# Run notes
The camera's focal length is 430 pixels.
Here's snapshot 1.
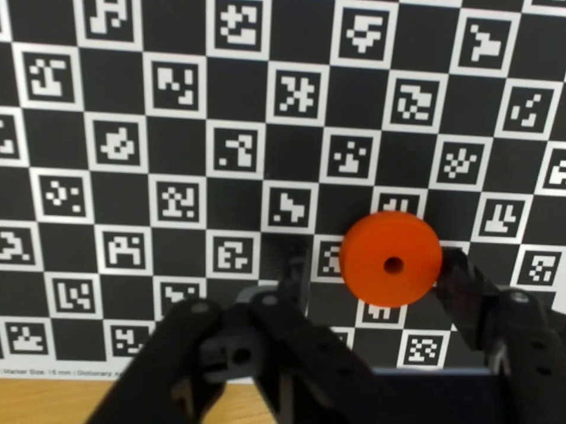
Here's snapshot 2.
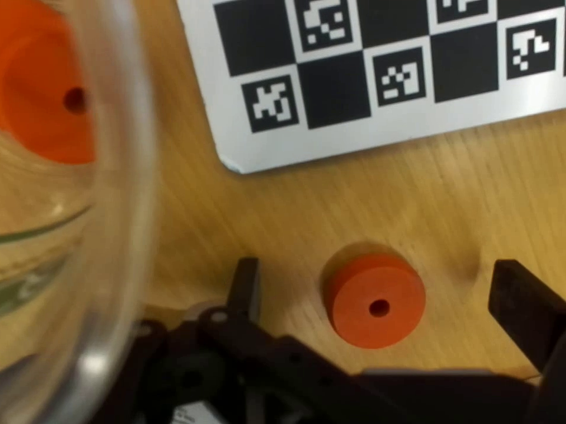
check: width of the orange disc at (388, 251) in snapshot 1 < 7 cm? Yep.
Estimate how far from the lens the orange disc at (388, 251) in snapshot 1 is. 15.4 cm.
